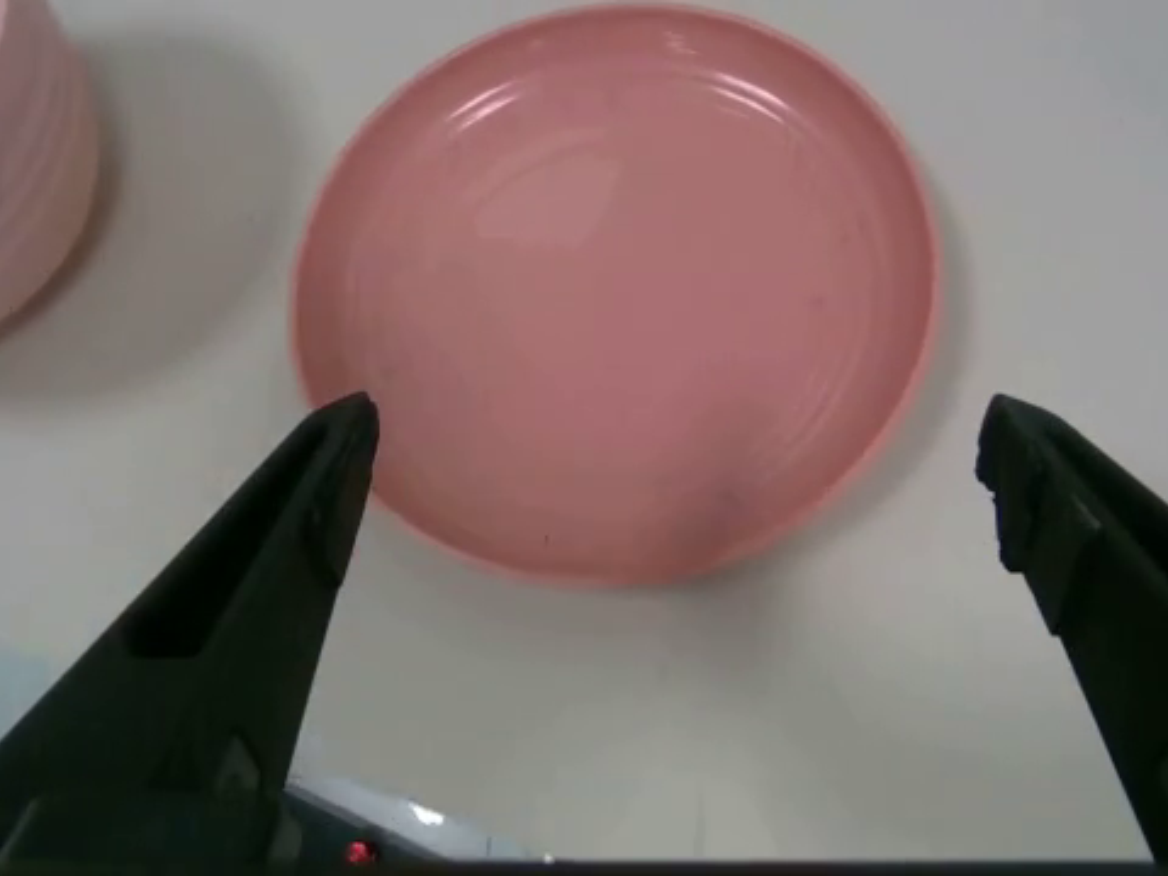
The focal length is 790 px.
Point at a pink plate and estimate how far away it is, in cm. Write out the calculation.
Location: (619, 254)
Edges: (396, 509), (837, 69)
Span in the image = sqrt((837 - 396)^2 + (509 - 69)^2) = 623 px
Actual span: about 17.1 cm
Depth = focal length * actual span / span in the image = 790 * 17.1 / 623 = 21.7 cm
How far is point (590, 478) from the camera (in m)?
0.21
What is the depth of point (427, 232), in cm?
24.1
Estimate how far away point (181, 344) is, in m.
0.24
